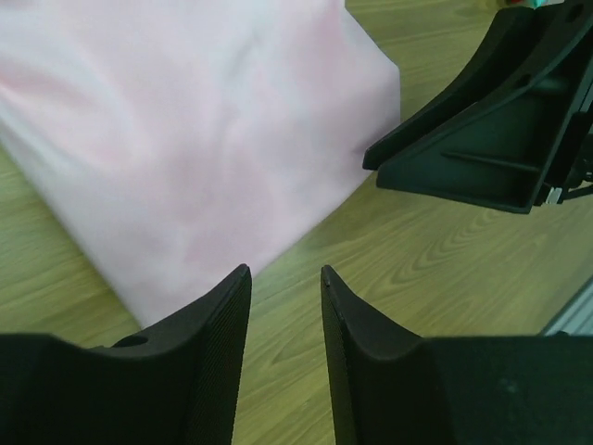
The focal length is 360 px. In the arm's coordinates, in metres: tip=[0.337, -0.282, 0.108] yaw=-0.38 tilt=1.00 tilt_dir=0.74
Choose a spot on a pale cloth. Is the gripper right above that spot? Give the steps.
Pale cloth: at (188, 133)
Spot straight below the gripper: (206, 255)
Error right in the image ≈ -0.011 m
Error up in the image ≈ 0.073 m
Image right, in the arm's axes = (cos(yaw), sin(yaw)) = (cos(-0.38), sin(-0.38)) = (0.929, -0.371)
Image up, in the arm's axes = (-sin(yaw), cos(yaw)) = (0.371, 0.929)
Move = error right × image right + error up × image up = -0.011 × (0.929, -0.371) + 0.073 × (0.371, 0.929) = (0.017, 0.072) m
New position = tip + move = (0.337, -0.282) + (0.017, 0.072) = (0.354, -0.210) m
Length of the move = √(0.017² + 0.072²) = 0.074 m
Lined up (within 0.02 m)? 0.074 ≥ 0.02, so no
